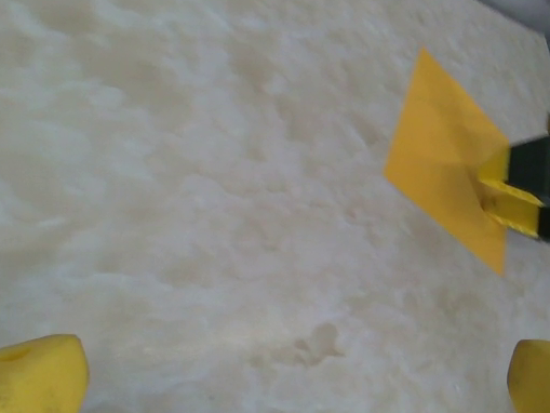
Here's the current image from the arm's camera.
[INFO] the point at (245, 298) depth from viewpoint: 11.2 inches
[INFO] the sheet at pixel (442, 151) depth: 17.9 inches
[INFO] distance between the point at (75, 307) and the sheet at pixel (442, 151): 15.1 inches
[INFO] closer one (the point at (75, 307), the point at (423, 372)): the point at (75, 307)
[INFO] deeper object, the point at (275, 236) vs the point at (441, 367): the point at (441, 367)
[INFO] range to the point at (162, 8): 12.1 inches
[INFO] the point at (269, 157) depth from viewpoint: 12.8 inches
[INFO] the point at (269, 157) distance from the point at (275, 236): 2.4 inches
